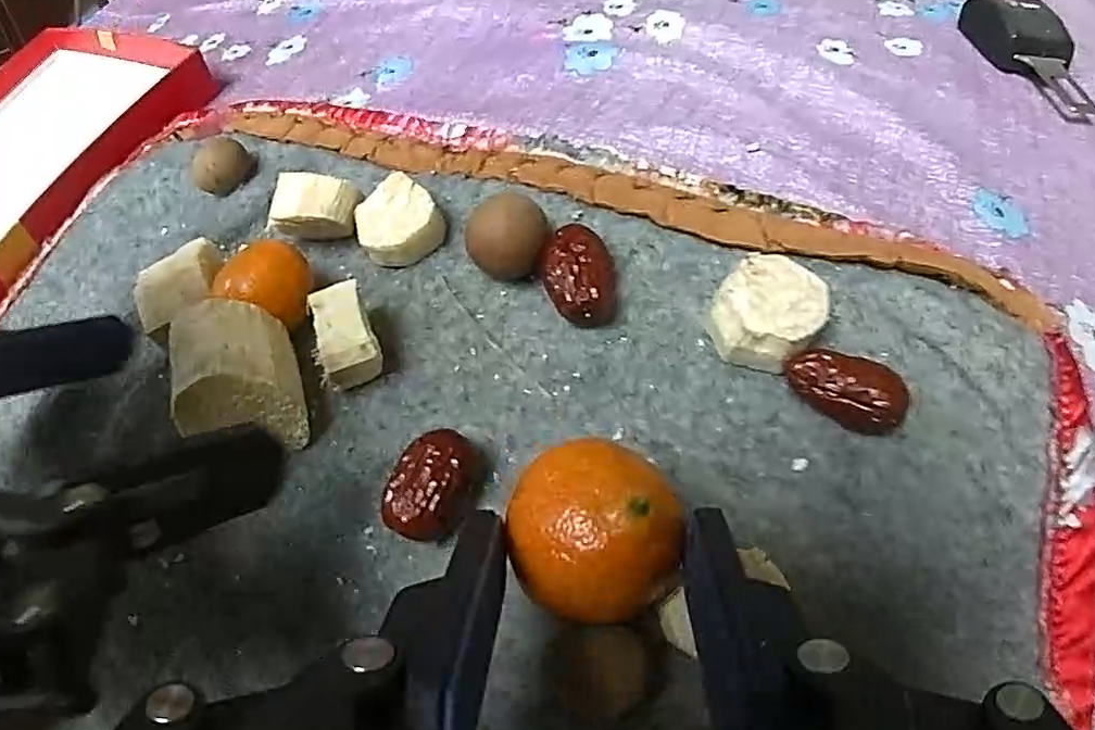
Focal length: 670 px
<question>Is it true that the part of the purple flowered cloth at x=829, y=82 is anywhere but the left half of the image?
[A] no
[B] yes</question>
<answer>B</answer>
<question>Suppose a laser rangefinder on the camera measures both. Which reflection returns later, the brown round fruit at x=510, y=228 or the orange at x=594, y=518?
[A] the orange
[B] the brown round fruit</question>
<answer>B</answer>
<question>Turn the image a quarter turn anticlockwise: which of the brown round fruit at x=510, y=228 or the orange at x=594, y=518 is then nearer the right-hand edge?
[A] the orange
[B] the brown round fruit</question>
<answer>A</answer>
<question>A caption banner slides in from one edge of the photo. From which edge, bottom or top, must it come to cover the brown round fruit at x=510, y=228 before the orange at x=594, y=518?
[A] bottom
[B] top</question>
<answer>B</answer>
